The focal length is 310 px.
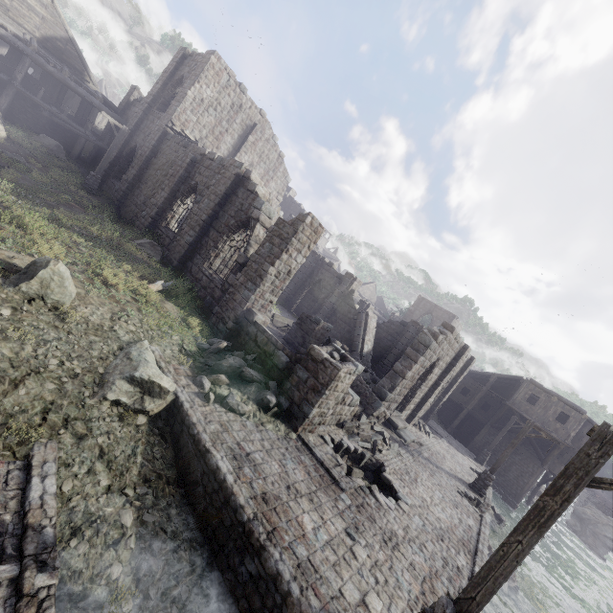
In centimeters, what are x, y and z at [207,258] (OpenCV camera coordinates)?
(-464, -227, 1436)

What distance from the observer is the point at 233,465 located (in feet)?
20.8

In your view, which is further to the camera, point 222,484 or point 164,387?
point 164,387

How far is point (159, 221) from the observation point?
1759 centimetres

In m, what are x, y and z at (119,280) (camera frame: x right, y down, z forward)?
(-5.69, -0.80, 9.32)

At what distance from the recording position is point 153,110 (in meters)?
22.6

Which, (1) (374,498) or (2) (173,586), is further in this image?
(1) (374,498)

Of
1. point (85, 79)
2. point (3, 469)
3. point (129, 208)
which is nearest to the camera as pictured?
point (3, 469)

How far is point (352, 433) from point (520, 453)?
83.8 feet

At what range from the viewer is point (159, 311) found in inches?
398

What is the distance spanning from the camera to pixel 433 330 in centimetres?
1535

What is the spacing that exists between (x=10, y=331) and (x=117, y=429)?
255 cm

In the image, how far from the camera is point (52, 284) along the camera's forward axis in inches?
257

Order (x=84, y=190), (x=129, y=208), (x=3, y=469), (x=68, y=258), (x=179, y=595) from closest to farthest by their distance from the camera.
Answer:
(x=3, y=469)
(x=179, y=595)
(x=68, y=258)
(x=84, y=190)
(x=129, y=208)

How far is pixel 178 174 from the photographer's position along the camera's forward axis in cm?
1736

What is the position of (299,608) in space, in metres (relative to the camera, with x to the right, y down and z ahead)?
(-0.10, 4.36, 4.43)

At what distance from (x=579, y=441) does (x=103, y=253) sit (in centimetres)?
3739

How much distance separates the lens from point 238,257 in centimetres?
1311

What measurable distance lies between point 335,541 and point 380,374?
71.5ft

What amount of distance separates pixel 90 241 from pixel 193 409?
26.0ft

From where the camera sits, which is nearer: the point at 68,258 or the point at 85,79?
the point at 68,258

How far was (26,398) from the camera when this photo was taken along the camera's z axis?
196 inches

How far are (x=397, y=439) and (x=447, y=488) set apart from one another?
2.94 m
